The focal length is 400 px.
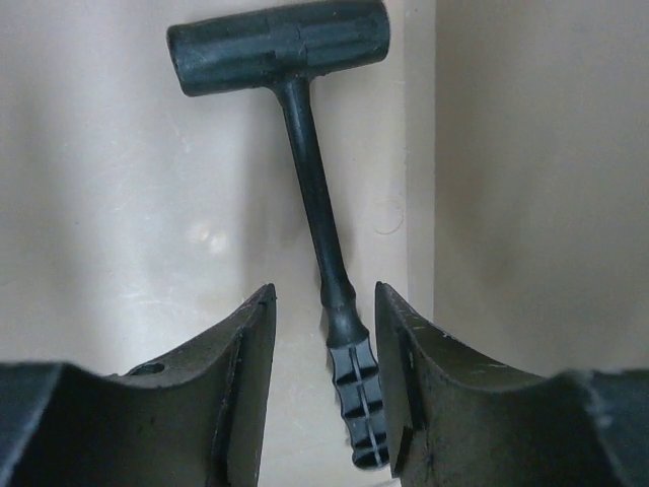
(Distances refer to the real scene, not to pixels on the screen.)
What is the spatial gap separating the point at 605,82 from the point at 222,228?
0.436ft

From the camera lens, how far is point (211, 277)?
0.167 metres

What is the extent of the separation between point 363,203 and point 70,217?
4.52 inches

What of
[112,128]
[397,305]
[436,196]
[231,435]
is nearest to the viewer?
[231,435]

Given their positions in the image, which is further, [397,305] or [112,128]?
[112,128]

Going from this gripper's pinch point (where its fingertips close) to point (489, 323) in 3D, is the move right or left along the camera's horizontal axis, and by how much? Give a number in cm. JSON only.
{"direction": "right", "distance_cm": 5.9}

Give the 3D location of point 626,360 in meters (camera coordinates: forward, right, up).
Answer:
(0.091, 0.069, -0.027)

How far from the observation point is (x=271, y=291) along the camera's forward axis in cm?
14.1

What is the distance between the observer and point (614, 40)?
3.35 inches

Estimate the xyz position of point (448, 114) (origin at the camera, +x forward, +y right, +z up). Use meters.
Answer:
(0.150, 0.045, 0.049)

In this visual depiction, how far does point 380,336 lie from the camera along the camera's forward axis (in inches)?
4.87

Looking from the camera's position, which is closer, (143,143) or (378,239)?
(143,143)

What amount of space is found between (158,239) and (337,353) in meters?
0.088

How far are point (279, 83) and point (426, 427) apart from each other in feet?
0.371

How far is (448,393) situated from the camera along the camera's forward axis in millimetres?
57

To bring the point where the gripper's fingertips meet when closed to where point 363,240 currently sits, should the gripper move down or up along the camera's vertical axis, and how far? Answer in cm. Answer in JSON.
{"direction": "up", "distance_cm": 2.1}

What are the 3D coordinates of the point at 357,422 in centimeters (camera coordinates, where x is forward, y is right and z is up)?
(18.7, 1.3, -8.4)

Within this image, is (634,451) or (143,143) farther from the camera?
(143,143)

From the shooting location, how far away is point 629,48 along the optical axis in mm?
82

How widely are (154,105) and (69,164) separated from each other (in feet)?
0.124

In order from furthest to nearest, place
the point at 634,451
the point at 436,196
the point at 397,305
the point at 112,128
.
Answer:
1. the point at 436,196
2. the point at 112,128
3. the point at 397,305
4. the point at 634,451

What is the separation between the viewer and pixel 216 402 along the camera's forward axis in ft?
0.221

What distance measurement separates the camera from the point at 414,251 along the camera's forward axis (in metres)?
0.184

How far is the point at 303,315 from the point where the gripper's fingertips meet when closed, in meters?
0.035

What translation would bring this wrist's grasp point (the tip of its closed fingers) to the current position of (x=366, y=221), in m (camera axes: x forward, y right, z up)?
(0.024, 0.018, 0.030)

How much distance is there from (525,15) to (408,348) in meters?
0.095

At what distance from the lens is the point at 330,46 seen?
0.425 feet
